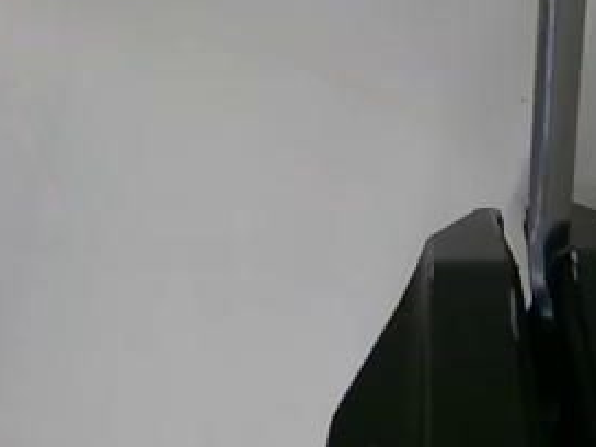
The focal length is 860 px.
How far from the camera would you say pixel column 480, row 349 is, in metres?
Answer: 0.069 m
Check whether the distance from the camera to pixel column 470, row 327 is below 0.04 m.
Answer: no
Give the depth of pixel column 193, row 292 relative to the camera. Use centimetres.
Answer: 13.4 cm
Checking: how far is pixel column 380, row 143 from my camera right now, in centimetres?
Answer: 11.5 cm
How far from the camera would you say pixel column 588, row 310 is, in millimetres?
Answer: 72 mm
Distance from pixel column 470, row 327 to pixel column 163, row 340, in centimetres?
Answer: 7.6 cm
